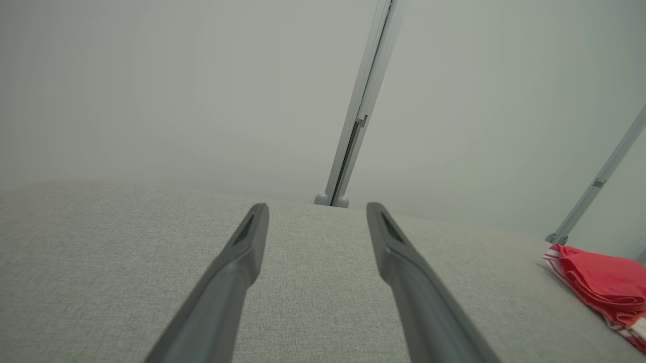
Report the depth value at the point at <483, 76>. Roughly is fine.
approx. 0.70 meters
So how far away from us is the point at <251, 65> in this picture? Roughly is fine.
approx. 0.59 meters
Work out how far the point at <119, 286> is from the camera's viewpoint. Roughly is fine.
approx. 0.21 meters
What distance separates the point at <140, 204> from the camera? Roughly is fine.
approx. 0.33 meters
From the viewpoint of this shot, is the point at <278, 255> under 0.62 meters away?
yes
What's the range from the camera to the point at <518, 129>? Roughly is fine.
approx. 0.79 meters
Depth estimate for the point at <346, 166>, please. Roughly is fine.
approx. 0.76 meters
How far is the point at <346, 166> away from the point at <518, 129>? Roughly is fine.
approx. 0.59 meters
